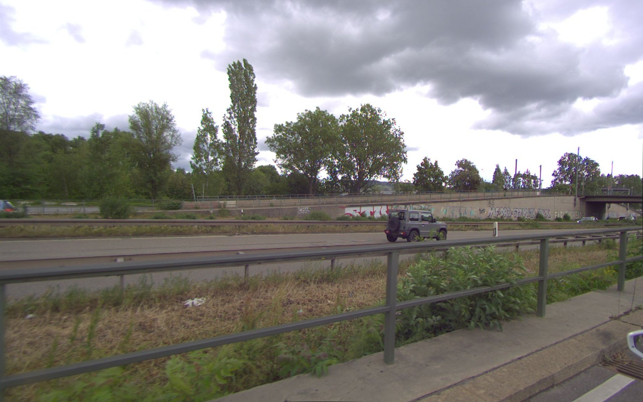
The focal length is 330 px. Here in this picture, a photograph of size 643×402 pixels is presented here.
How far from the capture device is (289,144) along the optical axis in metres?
46.0

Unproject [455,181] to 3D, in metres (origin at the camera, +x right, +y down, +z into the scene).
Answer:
(29.77, -4.77, 74.40)

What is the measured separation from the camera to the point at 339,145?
157 ft

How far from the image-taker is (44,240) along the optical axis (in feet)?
40.1

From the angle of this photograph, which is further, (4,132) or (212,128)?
(212,128)

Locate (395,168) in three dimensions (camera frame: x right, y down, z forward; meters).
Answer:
(11.35, -5.39, 52.47)

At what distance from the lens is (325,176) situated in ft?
206

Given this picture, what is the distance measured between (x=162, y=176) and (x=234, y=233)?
1173 inches

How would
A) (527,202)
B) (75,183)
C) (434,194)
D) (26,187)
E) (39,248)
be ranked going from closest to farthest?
(39,248), (26,187), (75,183), (434,194), (527,202)

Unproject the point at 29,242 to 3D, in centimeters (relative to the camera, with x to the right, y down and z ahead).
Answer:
(-1046, 134, 1171)

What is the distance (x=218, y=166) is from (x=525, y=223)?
1621 inches

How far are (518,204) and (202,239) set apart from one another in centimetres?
6887

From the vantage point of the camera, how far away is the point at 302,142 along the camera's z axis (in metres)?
52.3

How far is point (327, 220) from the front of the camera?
21.9m

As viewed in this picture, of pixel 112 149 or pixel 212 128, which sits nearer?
pixel 112 149

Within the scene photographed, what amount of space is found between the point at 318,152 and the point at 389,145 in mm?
12936

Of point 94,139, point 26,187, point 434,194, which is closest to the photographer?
point 26,187

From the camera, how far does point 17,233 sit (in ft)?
42.5

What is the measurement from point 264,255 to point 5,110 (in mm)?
42505

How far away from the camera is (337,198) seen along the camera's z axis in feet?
159

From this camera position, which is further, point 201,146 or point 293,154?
point 201,146

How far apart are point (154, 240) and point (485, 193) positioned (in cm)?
7049

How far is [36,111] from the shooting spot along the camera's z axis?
3477cm
